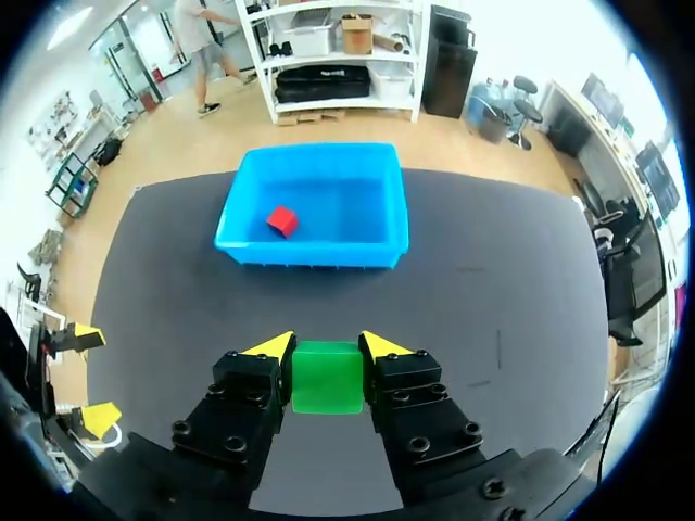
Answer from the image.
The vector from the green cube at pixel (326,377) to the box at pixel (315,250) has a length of 6.4 in.
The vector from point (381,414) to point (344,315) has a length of 8.4 in.
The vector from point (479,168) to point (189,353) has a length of 67.0 in.
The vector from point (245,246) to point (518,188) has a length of 19.4 in.
